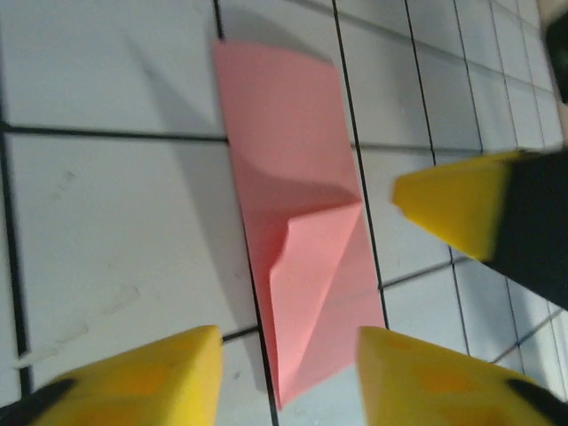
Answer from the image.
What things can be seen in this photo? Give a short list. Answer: Pink sheet, white tiles, yellow and black gripper parts
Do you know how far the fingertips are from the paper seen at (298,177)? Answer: Estimated at 132 mm.
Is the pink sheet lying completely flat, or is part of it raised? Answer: Part of it is raised in a fold
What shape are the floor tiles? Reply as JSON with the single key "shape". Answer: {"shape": "rectangular"}
